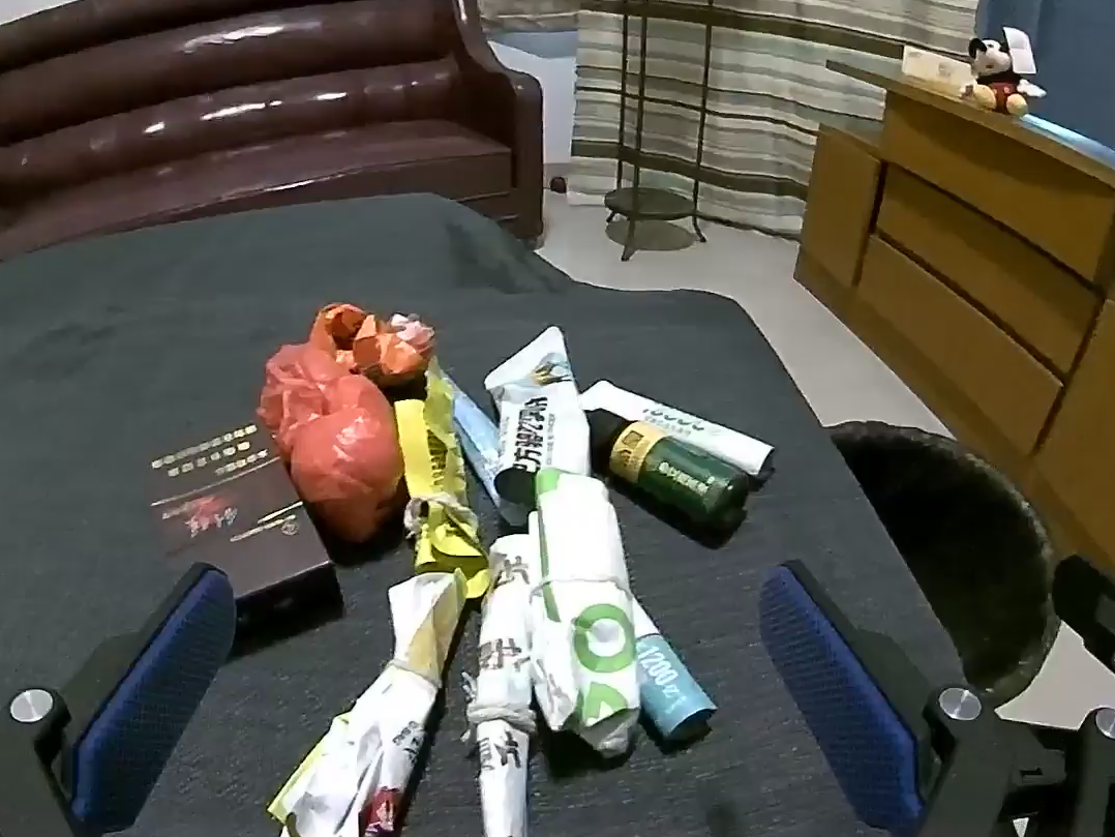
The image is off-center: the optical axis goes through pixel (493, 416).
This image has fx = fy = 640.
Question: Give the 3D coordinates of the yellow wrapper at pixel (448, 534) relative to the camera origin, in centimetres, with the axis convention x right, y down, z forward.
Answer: -1.5, 4.1, 18.1

